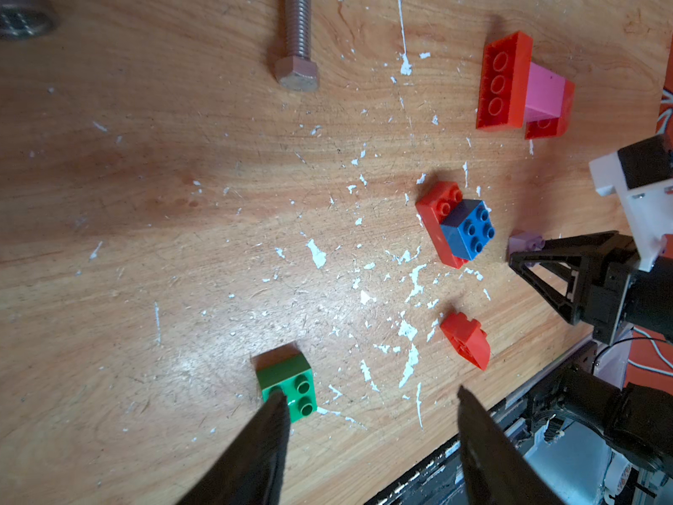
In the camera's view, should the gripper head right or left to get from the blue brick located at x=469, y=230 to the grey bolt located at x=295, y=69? Left.
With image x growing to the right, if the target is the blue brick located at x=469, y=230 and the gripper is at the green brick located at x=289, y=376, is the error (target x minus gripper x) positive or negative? Positive.
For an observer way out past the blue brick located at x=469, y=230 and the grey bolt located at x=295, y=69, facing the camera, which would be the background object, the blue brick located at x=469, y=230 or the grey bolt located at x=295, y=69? The grey bolt.
